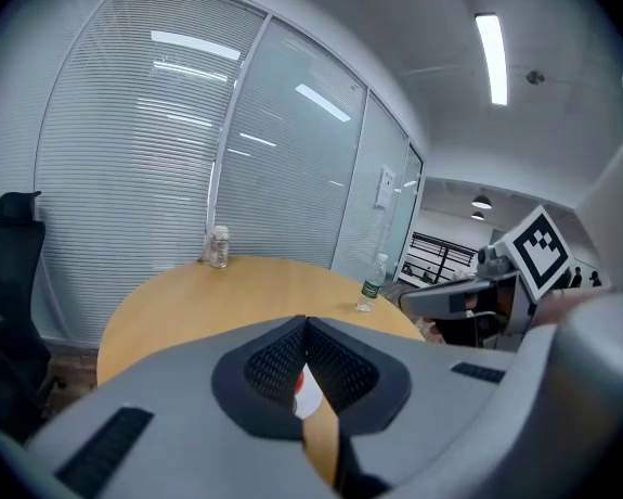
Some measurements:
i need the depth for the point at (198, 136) 23.6 in
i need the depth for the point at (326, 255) 57.7 in
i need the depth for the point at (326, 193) 48.9 in
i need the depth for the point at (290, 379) 3.3 in
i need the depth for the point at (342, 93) 40.2 in
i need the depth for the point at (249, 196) 34.6 in
